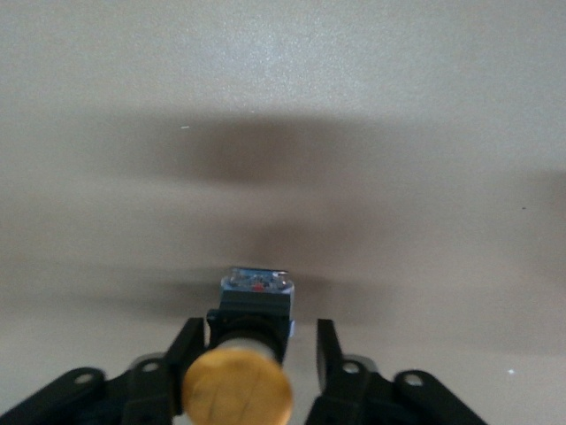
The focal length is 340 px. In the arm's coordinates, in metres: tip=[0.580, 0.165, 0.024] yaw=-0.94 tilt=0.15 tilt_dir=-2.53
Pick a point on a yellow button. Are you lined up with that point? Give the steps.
Yellow button: pixel (237, 388)
Where the gripper would land: (265, 306)
Offset right in the picture ≈ -0.004 m
Offset up in the picture ≈ 0.019 m (measured in the arm's xy plane; from this camera angle, the point appears below the landing spot)
Picture right, in the arm's axes = (cos(yaw), sin(yaw)) = (cos(-0.94), sin(-0.94)) = (0.590, -0.808)
Picture up, in the arm's axes = (-sin(yaw), cos(yaw)) = (0.808, 0.590)
Move = offset right · picture right + offset up · picture up = -0.004 · (0.590, -0.808) + 0.019 · (0.808, 0.590) = (0.013, 0.014) m
Target = tip + move = (0.580, 0.165) + (0.013, 0.014) = (0.593, 0.179) m
Distance to move = √(0.013² + 0.014²) = 0.019 m
Lined up (within 0.02 m)? 0.019 < 0.02, so yes
